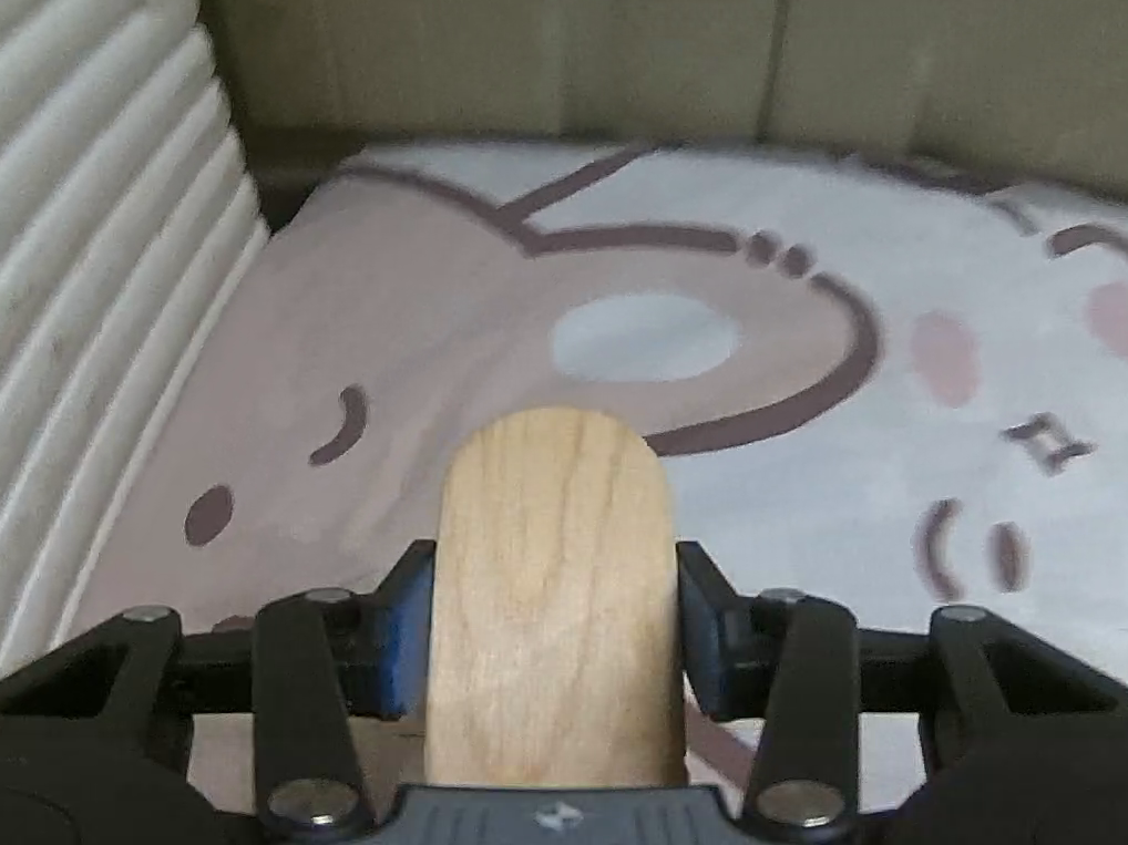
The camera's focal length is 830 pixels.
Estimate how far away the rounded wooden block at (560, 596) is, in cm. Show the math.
Actual span: about 3.9 cm
Edges: (433, 596), (676, 596)
Span in the image = 676 - 433 = 243 px
Distance from the camera = focal length * actual span / span in the image = 830 * 3.9 / 243 = 13.3 cm
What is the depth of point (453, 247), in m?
0.327
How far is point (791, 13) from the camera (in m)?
0.314
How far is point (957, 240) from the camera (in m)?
0.324
